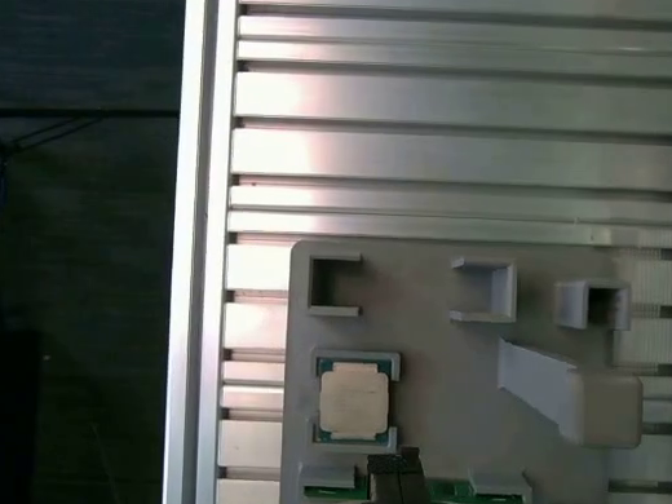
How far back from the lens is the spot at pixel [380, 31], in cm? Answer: ~36.1 centimetres
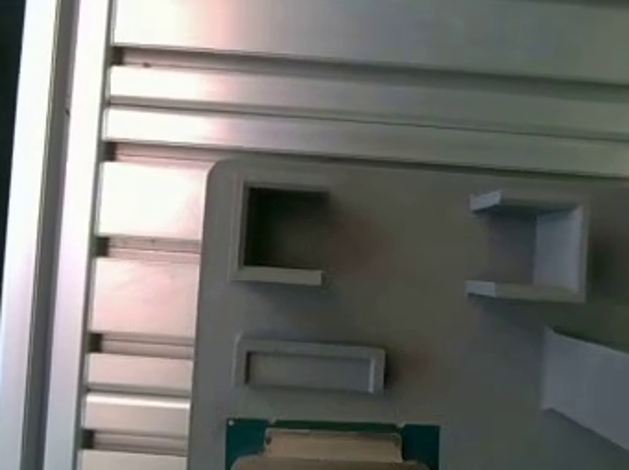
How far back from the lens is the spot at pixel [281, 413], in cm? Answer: ~29.2 centimetres
